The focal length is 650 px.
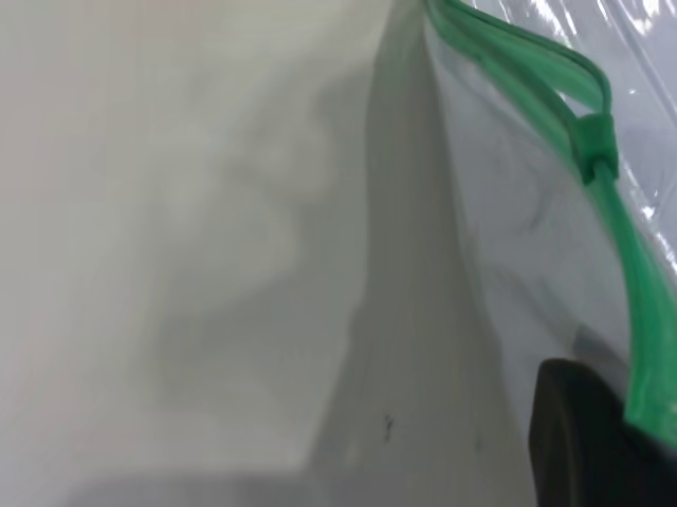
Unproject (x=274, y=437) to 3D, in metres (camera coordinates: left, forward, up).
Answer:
(0.022, 0.201, -0.055)

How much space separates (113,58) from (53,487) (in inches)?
5.72

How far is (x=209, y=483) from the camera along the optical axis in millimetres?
192

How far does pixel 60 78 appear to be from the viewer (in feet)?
0.737

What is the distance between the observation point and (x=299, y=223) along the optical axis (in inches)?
8.96

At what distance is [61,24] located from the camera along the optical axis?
232 mm

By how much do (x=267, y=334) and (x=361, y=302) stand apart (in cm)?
3.4

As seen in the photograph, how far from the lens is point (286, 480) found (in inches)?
7.75

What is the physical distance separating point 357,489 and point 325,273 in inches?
2.79

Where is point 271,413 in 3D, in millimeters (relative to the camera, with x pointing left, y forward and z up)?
(23, 203, -48)

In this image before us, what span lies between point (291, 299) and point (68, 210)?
7.7 cm

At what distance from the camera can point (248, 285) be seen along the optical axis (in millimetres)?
216

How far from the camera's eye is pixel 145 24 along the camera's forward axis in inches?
9.49

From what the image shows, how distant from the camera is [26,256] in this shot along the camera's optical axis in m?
0.203
